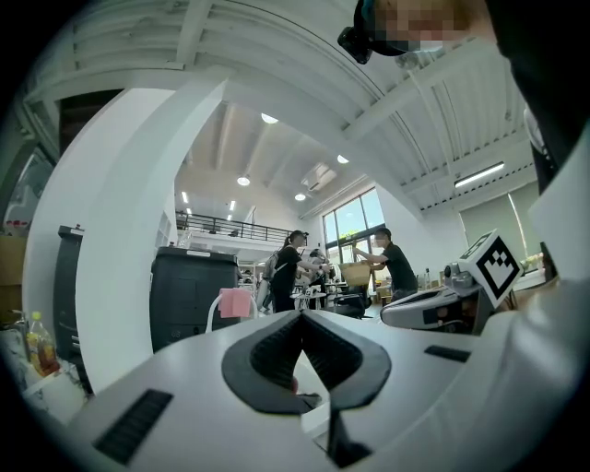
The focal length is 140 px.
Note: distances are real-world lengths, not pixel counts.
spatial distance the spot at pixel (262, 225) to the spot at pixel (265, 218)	0.33 metres
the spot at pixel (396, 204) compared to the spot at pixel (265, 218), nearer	The spot at pixel (396, 204)
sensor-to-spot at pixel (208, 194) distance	5.01 metres
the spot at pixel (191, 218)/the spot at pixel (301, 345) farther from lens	The spot at pixel (191, 218)
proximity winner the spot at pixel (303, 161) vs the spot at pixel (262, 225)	The spot at pixel (303, 161)
